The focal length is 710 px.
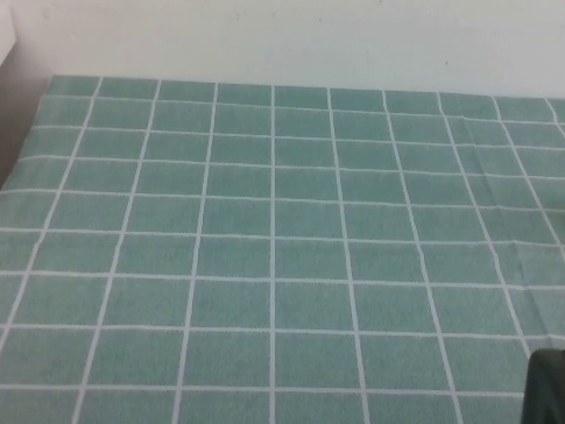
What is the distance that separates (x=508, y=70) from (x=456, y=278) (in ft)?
0.889

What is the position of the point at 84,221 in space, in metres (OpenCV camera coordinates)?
(-0.128, 0.007, 0.468)

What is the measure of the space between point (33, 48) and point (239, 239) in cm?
28.0

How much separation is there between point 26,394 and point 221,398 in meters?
0.096

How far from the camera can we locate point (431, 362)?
1.275 feet

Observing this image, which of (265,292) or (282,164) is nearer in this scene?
(265,292)

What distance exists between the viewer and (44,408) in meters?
0.353

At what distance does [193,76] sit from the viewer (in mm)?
629

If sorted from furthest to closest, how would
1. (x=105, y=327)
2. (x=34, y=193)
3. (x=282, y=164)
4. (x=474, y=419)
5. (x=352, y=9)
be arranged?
(x=352, y=9), (x=282, y=164), (x=34, y=193), (x=105, y=327), (x=474, y=419)

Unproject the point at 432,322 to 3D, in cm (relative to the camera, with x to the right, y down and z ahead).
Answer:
(8.8, 6.5, 41.3)

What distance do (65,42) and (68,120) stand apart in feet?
0.277

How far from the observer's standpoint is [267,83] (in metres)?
0.634

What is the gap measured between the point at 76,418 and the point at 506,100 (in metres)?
0.463

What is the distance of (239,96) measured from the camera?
2.011 ft

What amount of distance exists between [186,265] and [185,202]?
0.065 meters

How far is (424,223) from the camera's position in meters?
0.488

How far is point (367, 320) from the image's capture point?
16.18 inches

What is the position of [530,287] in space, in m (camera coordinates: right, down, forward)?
(0.157, 0.048, 0.442)

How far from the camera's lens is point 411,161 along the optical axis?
0.550m

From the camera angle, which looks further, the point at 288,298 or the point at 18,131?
the point at 18,131

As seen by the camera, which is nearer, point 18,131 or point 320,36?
point 320,36

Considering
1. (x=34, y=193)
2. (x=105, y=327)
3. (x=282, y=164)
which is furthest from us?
(x=282, y=164)

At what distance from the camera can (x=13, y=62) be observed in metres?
0.619
